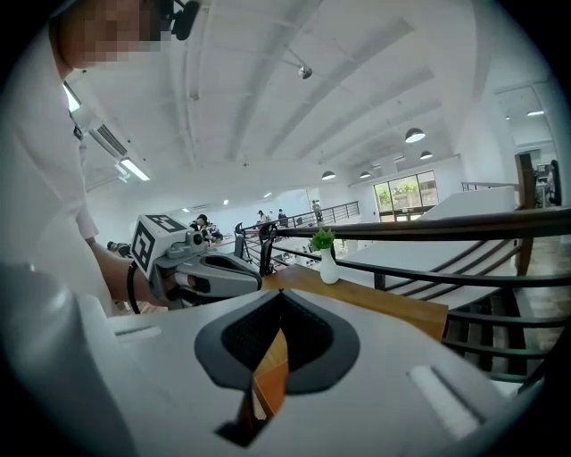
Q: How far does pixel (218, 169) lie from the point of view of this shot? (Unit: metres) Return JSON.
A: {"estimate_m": 4.676}
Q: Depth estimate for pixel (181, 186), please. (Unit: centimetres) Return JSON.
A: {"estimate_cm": 421.7}
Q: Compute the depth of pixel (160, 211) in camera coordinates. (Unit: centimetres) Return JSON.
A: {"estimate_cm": 400.5}
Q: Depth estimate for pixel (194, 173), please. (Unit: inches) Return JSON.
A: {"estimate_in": 171.1}
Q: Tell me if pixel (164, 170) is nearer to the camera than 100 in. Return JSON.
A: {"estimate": false}
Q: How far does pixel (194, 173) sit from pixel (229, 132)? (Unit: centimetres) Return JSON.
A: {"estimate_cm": 216.3}
